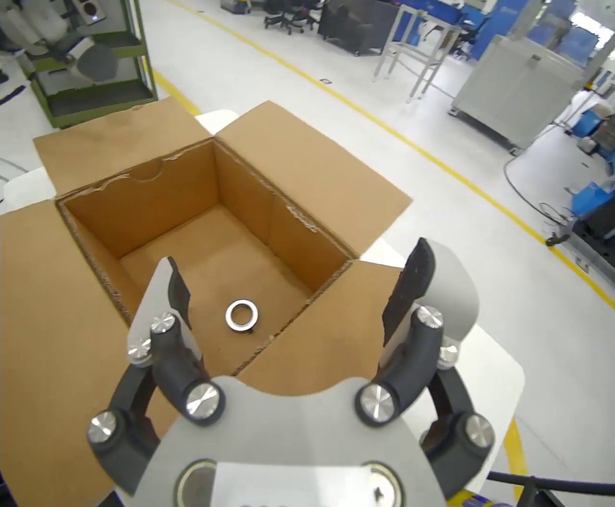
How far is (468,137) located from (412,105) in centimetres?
75.2

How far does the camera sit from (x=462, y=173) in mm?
2010

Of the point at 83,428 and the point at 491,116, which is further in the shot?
the point at 491,116

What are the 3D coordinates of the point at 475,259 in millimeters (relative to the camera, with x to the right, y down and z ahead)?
(1170, 88, 1437)

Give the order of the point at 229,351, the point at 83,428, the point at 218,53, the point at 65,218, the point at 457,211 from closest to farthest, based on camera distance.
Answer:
1. the point at 83,428
2. the point at 65,218
3. the point at 229,351
4. the point at 457,211
5. the point at 218,53

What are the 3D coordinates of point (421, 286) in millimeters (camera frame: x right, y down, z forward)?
(45, 15, 81)

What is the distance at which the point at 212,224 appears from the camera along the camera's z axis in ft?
1.507

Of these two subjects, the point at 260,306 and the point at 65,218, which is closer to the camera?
the point at 65,218

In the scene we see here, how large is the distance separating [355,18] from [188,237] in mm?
4456

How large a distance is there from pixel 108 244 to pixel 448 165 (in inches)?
98.11

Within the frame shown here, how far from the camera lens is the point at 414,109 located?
262.3 cm

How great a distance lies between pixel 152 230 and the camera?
0.405 metres

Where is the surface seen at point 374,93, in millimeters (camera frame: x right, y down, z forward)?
(928, -1849, 2672)

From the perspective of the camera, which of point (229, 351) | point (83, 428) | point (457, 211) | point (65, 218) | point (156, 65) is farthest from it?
point (156, 65)

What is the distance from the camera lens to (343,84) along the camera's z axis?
2658 millimetres

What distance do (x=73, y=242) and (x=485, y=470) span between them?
64.7 cm

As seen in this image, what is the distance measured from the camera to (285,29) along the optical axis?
3582 mm

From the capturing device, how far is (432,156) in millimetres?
2074

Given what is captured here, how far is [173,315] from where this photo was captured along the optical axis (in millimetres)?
85

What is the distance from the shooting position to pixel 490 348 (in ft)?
1.374

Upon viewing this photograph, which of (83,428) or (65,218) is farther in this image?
(65,218)

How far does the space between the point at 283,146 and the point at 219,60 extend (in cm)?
287.3

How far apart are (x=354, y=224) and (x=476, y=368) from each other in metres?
0.374
